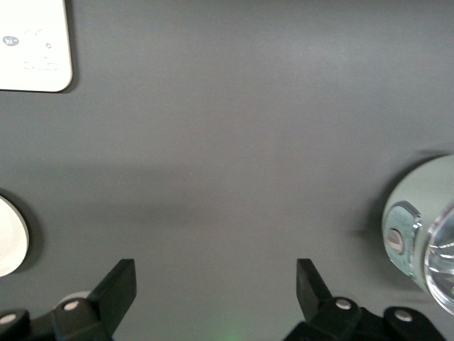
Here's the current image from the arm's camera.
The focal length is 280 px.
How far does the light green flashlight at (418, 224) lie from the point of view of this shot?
40.5 centimeters.
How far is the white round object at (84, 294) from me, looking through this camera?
59.6 centimeters.
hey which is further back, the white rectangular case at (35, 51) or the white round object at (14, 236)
The white round object.
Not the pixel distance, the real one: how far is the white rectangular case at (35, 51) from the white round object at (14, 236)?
36.0 centimeters.
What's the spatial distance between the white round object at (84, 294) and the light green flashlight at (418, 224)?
65.7 centimeters.
